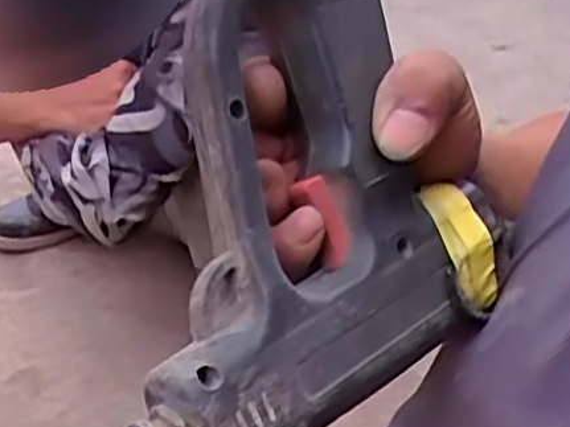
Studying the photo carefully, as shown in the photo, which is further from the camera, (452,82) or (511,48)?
(511,48)

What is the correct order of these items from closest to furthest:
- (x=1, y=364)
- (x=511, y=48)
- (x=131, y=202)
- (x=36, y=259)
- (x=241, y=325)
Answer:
(x=241, y=325)
(x=131, y=202)
(x=1, y=364)
(x=36, y=259)
(x=511, y=48)

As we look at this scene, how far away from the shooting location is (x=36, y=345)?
44.59 inches

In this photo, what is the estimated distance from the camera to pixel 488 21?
5.705 feet

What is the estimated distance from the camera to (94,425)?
1051 mm

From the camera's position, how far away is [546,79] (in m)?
1.58

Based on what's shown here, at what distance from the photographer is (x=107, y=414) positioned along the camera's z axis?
1.07 metres

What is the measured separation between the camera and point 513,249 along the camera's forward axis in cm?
35.2

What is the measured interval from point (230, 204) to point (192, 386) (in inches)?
2.49

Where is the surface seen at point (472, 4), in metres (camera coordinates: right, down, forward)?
(0.373, -0.415, 1.695)

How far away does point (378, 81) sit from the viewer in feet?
1.06

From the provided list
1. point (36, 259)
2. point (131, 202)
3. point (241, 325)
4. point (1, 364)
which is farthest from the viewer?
point (36, 259)

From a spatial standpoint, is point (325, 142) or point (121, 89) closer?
point (325, 142)

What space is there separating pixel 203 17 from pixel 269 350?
0.384 feet

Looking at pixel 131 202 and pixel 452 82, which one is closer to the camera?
pixel 452 82

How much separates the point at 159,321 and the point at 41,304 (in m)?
0.17

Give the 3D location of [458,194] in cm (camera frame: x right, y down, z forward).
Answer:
(7.1, -0.8, 34.7)

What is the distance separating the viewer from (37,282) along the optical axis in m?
1.22

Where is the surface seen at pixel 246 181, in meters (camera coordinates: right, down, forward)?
(-0.013, -0.011, 0.285)

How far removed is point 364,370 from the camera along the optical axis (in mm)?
298

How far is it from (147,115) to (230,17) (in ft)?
1.53

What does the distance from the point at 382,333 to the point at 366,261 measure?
27mm

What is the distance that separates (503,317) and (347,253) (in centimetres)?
6.7
